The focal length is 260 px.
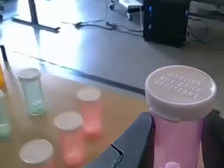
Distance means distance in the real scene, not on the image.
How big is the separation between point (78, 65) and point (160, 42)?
1.01 m

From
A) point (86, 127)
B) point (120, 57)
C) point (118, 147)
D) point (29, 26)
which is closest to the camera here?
point (118, 147)

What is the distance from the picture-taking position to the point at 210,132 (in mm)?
83

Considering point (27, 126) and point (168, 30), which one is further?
point (168, 30)

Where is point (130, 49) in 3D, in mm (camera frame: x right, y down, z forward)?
(204, -372, 2774)

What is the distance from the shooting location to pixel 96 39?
2.98 metres

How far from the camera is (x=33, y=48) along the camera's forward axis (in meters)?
2.81

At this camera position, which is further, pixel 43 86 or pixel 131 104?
pixel 43 86

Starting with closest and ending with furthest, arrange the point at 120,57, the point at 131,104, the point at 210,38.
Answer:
the point at 131,104 → the point at 120,57 → the point at 210,38

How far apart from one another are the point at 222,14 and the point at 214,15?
11.2cm

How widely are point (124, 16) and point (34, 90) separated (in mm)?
3398

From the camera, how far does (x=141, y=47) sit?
9.226ft

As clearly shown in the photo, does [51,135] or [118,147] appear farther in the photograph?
[51,135]

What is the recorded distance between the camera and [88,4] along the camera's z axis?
4.04 meters

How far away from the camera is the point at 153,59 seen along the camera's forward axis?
2.58 m

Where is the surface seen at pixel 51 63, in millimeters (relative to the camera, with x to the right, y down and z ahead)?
(-556, -191, 2523)

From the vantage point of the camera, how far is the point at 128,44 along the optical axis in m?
2.87

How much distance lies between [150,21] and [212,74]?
0.94 meters

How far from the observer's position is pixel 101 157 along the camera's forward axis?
0.224ft

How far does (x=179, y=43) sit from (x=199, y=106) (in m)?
2.87

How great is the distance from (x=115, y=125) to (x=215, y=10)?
3305 millimetres

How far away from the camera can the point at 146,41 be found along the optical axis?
295.7 centimetres

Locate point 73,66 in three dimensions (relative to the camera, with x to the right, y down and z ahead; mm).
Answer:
(-343, -168, 2492)
